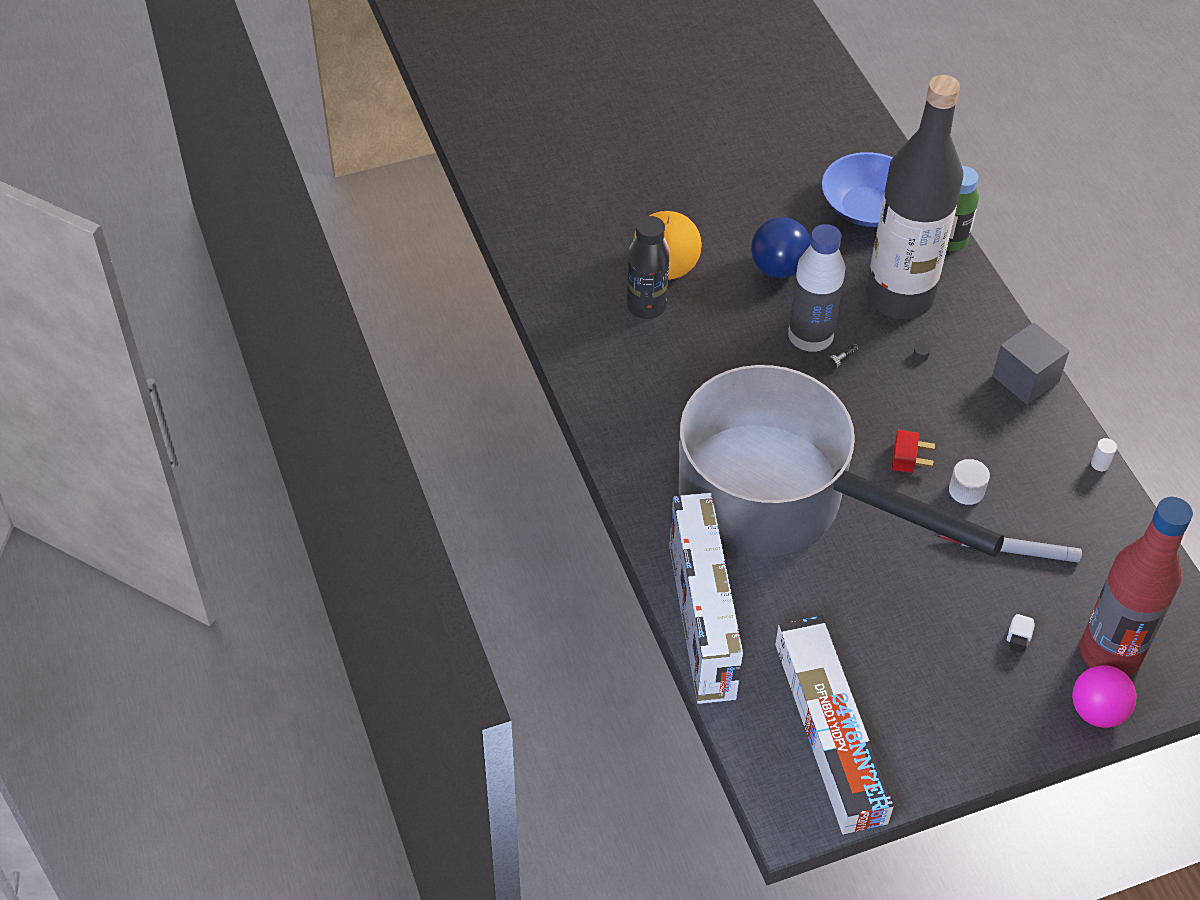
Input: Measure how much further back the ball at (779, 247) is relative to the box at (705, 599).
Output: 0.31 meters.
Input: Distance to the spot at (1081, 287) exceeds distance to the spot at (8, 443) by how much?
Output: 0.52 meters.
Input: From the camera, how far is the spot at (191, 642)?
Output: 2.53 meters.
Input: hey which is further back, the spot at (891, 655) or the bowl at (857, 186)
Output: The bowl at (857, 186).
Input: The block at (1030, 363) is how far from the camera?
Output: 1.90 meters.
Input: What depth would a depth sensor at the camera report for the spot at (1151, 32)?
Output: 3.33 meters.
Input: What is the depth value of the spot at (972, 498)?
Output: 1.84 meters.
Input: Could you estimate how far the spot at (1158, 564) is from the camera?
Output: 1.60 meters.
